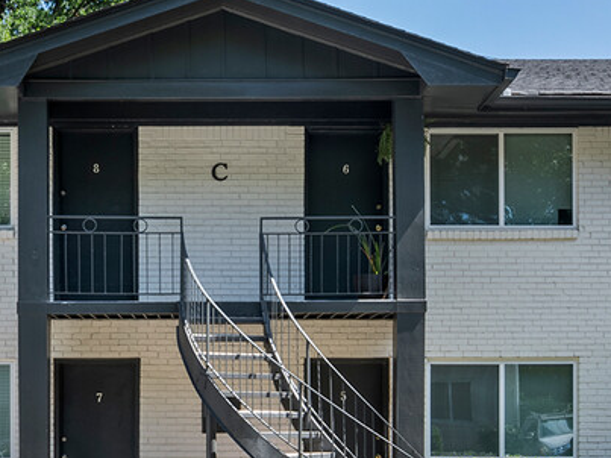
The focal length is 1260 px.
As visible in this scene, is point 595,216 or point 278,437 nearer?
point 278,437

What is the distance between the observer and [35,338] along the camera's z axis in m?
13.7

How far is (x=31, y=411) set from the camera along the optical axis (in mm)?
13775

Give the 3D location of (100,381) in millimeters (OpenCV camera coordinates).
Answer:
(-2527, 1880, 15469)

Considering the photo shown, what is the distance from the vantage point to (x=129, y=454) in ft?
50.5

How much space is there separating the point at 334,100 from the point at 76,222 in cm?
373

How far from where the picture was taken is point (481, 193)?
15.8m

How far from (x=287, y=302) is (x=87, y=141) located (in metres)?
3.53

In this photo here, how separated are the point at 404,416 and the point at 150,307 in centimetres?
302

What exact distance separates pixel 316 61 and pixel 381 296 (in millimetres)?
3006

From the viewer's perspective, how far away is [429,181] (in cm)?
1574

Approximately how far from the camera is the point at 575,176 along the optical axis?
1578 cm

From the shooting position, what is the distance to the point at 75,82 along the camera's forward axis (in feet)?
45.0

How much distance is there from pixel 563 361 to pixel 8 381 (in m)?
6.80

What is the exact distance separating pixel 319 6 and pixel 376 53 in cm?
83

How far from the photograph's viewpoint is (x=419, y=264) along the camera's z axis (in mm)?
14009

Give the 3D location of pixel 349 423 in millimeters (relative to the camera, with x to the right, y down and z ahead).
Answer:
(525, 2357, 15347)

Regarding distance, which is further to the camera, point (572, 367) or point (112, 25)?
point (572, 367)

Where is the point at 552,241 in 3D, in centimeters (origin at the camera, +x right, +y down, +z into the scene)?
(302, 16, 1569)

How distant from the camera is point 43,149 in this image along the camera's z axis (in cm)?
1378
